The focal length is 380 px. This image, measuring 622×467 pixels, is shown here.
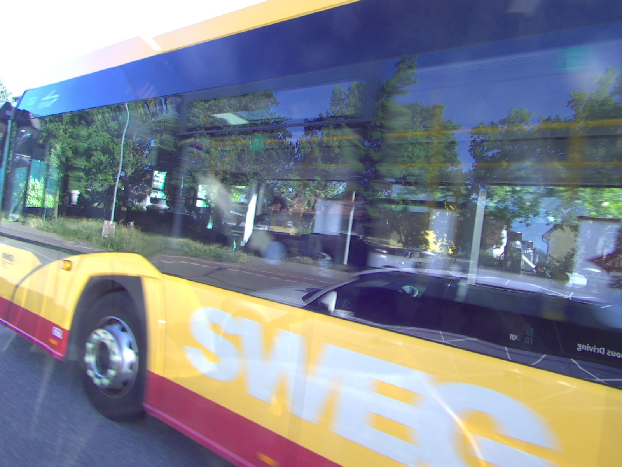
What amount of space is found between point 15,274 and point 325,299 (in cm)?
321

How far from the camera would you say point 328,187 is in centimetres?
404

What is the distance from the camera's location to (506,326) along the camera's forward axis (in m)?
3.65

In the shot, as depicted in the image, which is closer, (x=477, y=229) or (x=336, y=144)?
(x=477, y=229)

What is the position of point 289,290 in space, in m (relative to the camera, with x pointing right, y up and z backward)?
(-0.22, -0.56, -3.87)

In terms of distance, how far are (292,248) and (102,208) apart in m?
1.88

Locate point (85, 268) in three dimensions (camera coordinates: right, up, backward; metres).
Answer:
(-1.84, -0.28, -3.09)

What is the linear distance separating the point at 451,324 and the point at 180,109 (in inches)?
123

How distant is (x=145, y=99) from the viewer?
9.42 feet

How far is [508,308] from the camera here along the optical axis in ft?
11.9

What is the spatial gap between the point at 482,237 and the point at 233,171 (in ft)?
10.8

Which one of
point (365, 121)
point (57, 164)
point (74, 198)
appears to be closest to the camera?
point (365, 121)

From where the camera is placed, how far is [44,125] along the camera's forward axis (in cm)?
379

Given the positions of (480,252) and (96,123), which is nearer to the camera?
(96,123)

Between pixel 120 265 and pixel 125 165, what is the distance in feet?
4.53

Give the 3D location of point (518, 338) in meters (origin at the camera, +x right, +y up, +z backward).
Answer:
(1.90, -0.93, -3.53)

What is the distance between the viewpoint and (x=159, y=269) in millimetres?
2600

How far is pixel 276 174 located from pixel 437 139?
2983mm

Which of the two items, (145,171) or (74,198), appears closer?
(74,198)

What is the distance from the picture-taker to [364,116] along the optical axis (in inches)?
70.9

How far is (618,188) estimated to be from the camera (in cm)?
330

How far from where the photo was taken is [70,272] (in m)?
3.19

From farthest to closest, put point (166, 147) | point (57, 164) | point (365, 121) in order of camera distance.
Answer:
point (166, 147) → point (57, 164) → point (365, 121)
